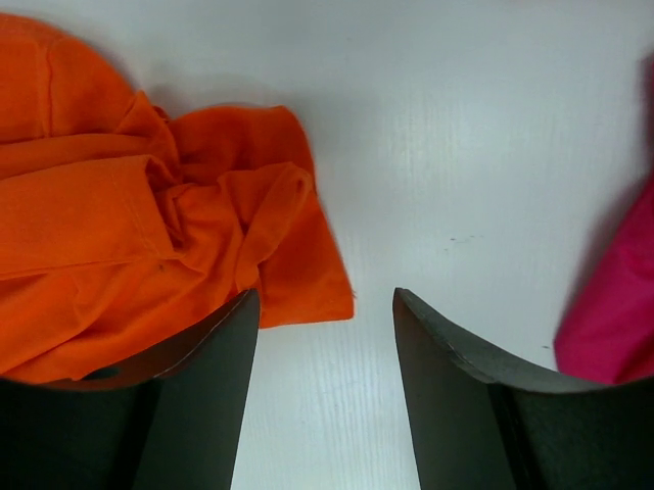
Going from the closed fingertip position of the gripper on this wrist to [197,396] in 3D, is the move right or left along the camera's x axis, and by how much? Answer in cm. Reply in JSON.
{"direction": "left", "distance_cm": 2.5}

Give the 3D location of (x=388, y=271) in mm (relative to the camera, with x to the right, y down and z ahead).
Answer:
(40, 14, 266)

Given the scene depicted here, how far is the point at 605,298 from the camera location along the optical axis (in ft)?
0.830

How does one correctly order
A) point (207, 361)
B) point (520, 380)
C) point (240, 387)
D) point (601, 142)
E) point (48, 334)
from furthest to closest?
point (48, 334) > point (601, 142) > point (240, 387) > point (207, 361) > point (520, 380)

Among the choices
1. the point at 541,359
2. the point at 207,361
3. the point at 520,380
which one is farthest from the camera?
the point at 541,359

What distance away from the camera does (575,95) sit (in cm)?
22.4

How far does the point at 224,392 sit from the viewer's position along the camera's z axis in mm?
101

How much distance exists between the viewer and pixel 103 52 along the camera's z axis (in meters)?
0.221

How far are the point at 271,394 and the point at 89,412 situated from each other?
27.4 centimetres

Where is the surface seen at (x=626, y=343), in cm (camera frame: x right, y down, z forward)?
(20.2, 6.3, 26.7)

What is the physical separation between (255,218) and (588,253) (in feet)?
0.701

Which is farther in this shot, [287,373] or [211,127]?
[287,373]

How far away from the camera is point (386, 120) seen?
23.2 centimetres

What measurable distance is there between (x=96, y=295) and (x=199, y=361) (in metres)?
0.198

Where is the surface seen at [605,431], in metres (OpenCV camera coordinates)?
(0.029, 0.019, 0.041)

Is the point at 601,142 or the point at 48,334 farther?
the point at 48,334

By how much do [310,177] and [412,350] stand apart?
13.2 centimetres

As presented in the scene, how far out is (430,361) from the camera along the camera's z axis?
0.316 feet

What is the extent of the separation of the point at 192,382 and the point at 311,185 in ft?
0.552

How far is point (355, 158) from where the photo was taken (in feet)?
0.789

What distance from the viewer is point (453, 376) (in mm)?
78

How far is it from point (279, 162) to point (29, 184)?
0.131 metres

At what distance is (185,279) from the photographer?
0.756 feet

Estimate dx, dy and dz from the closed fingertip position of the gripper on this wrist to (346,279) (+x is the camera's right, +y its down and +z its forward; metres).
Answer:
(0.014, 0.001, 0.114)

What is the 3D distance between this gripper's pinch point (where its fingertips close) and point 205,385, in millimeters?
68

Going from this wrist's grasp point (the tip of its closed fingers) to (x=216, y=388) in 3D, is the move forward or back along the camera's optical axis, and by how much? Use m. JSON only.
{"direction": "back", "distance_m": 0.055}

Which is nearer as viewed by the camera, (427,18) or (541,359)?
(427,18)
